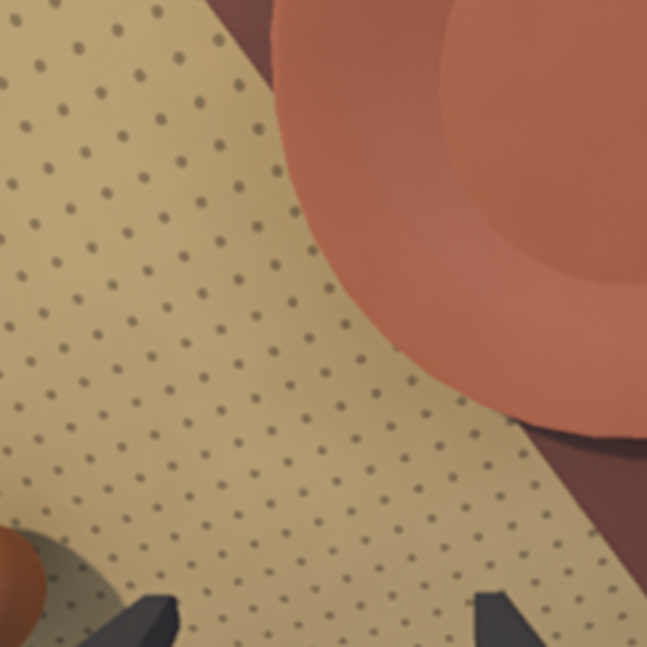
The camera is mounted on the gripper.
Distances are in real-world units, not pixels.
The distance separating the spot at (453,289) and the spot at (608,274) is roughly 2.1 inches.
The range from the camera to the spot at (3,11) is 9.5 inches.
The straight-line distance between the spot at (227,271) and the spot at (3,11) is 4.1 inches.
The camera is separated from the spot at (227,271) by 10.0 inches.
